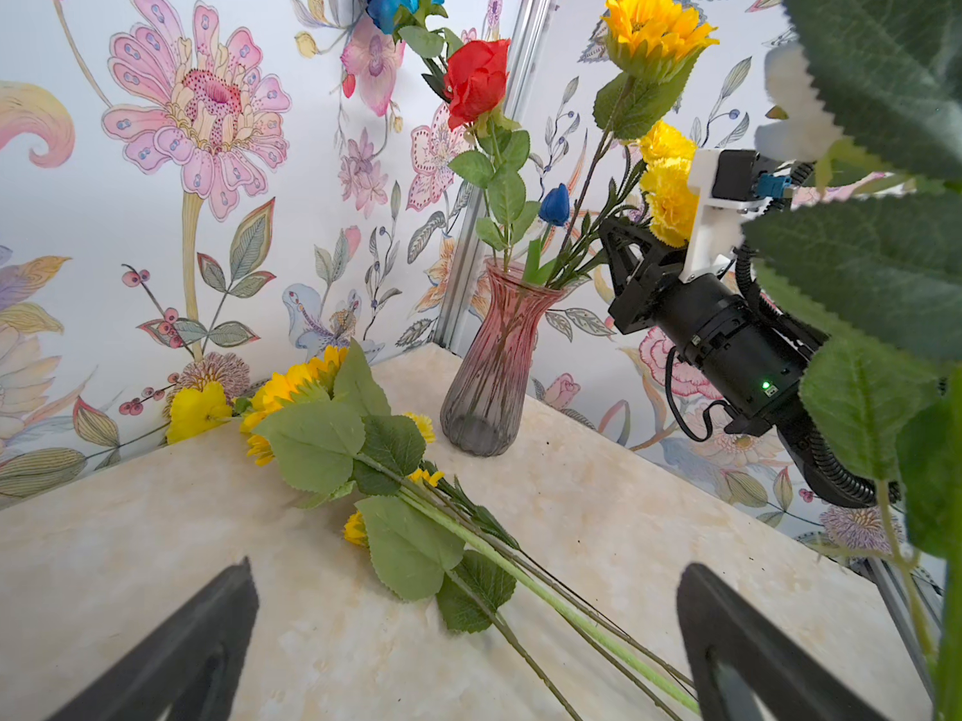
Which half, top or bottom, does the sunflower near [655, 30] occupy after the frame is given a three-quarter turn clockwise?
Top.
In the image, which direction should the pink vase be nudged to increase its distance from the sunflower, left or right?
Left.
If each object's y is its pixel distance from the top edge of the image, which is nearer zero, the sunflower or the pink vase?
The sunflower.
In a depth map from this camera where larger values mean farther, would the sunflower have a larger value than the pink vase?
No.
